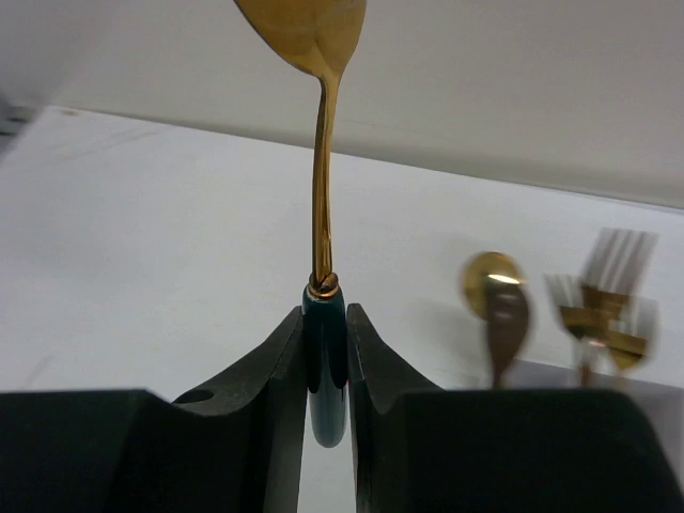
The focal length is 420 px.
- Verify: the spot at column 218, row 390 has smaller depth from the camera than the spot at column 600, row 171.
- Yes.
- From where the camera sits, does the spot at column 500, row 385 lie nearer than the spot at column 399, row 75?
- Yes.
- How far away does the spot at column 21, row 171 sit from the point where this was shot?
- Approximately 58.1cm.
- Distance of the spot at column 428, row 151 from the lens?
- Approximately 45.0cm.
